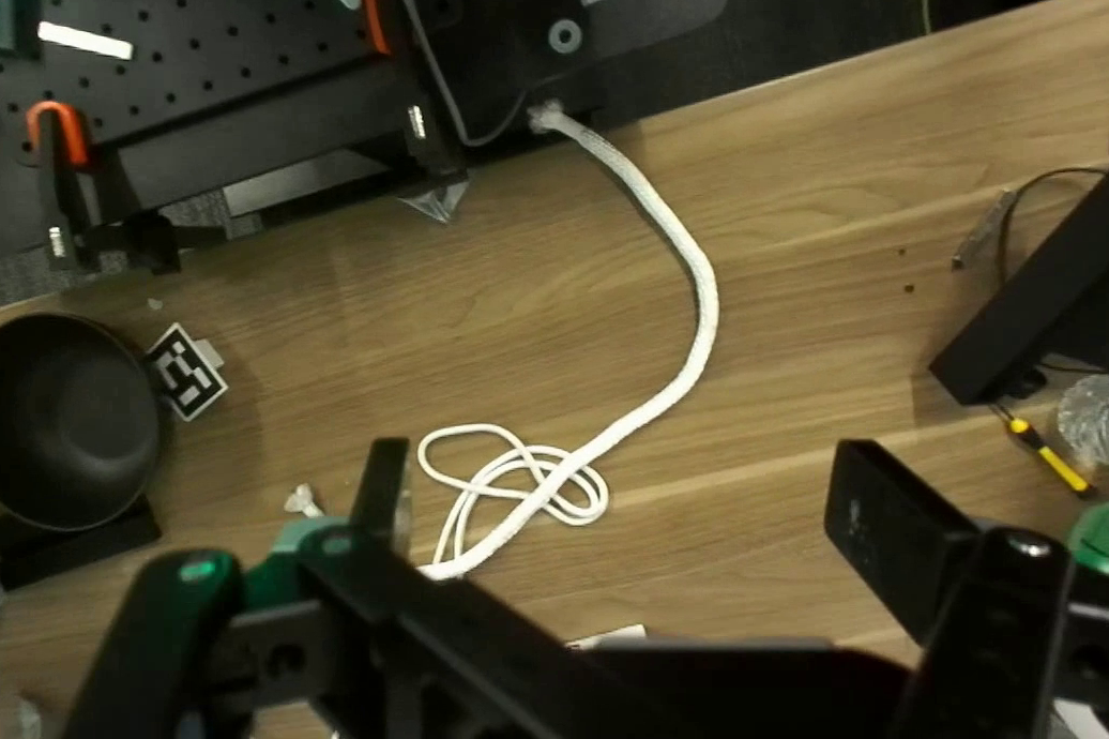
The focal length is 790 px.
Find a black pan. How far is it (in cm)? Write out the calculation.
Location: (59, 424)
Endpoints: (1, 502), (119, 338)
Size in pixels = √((119 - 1)² + (502 - 338)²) = 202 px
True size ≈ 15.6 cm
Depth = focal length · true size / size in pixels = 790 · 15.6 / 202 = 61.0 cm
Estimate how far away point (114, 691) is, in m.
0.085
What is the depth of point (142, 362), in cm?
61.8
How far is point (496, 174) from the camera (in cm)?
60.6
